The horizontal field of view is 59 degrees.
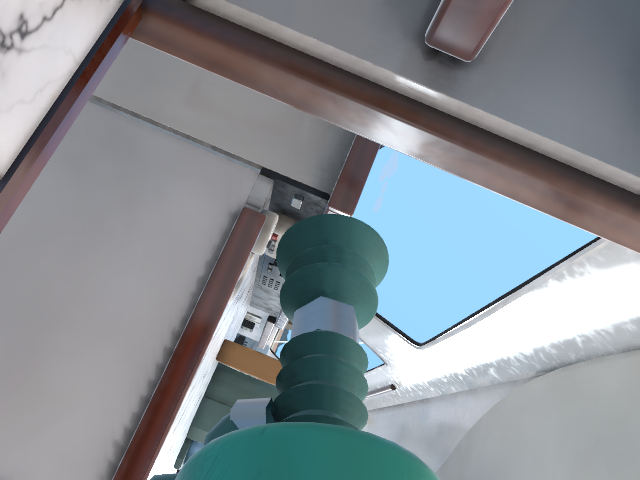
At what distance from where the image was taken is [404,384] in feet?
8.170

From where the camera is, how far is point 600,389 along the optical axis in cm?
122.2

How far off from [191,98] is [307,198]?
295 mm

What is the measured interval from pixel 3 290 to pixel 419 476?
1008mm

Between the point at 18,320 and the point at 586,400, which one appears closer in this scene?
the point at 18,320

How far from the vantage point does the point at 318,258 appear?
4.45 inches

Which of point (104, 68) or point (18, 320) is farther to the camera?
point (18, 320)

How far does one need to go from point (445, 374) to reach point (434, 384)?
171 millimetres

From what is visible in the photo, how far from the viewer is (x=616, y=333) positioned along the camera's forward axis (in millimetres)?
1175

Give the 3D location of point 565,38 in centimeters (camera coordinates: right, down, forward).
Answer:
(17.0, -13.9, 39.0)

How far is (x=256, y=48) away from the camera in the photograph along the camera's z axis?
14.46 inches

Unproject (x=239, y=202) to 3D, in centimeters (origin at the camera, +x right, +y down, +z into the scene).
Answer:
(-14.9, -6.9, 104.2)

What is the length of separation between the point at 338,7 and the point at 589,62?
17.6 cm

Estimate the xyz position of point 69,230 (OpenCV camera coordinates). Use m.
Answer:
(-0.433, -0.016, 0.975)

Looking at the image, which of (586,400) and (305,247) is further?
(586,400)

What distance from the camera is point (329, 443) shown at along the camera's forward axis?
67mm

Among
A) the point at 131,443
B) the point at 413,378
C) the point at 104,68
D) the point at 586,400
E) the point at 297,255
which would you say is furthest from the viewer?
the point at 413,378

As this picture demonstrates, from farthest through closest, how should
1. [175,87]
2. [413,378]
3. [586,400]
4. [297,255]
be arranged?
[413,378] > [586,400] > [175,87] > [297,255]

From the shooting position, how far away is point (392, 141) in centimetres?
39.7

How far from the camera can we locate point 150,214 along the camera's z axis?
100.8 cm

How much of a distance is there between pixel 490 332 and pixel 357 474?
1.613 meters

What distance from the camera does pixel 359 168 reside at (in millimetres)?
1027

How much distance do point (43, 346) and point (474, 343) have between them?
4.016 ft
